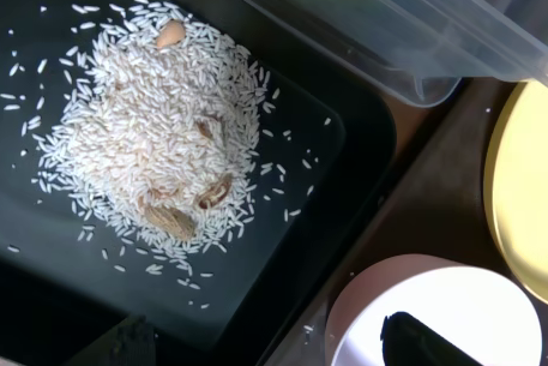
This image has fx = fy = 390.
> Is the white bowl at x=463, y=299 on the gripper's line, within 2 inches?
Nope.
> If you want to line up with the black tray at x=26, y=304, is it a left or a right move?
Left.
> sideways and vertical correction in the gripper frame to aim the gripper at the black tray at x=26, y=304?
Left by 4.9 inches / down by 2.7 inches.
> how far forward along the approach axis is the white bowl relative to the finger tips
4.2 inches.
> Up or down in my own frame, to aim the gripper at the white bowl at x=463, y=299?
Down.
